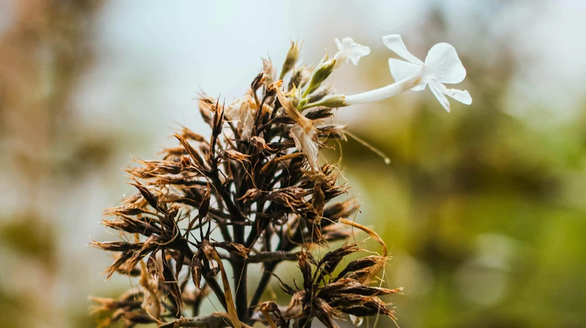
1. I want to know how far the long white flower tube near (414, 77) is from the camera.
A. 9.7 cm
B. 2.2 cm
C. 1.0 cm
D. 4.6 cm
A
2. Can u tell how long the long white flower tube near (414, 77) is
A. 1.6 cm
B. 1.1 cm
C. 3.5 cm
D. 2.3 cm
C
